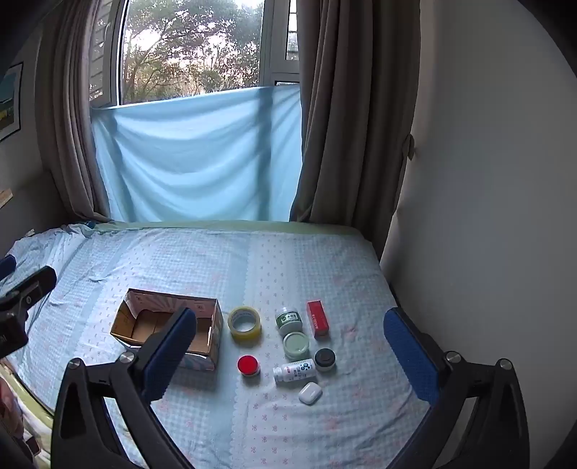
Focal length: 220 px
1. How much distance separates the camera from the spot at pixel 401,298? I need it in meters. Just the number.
0.90
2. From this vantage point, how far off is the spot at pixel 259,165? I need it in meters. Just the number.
1.09
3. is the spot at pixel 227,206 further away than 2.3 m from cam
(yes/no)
no
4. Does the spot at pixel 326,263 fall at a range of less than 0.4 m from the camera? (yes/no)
no
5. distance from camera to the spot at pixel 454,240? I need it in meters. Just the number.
0.58
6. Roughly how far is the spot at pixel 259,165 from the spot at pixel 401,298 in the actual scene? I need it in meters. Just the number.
0.96
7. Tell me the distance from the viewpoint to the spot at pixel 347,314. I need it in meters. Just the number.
0.67
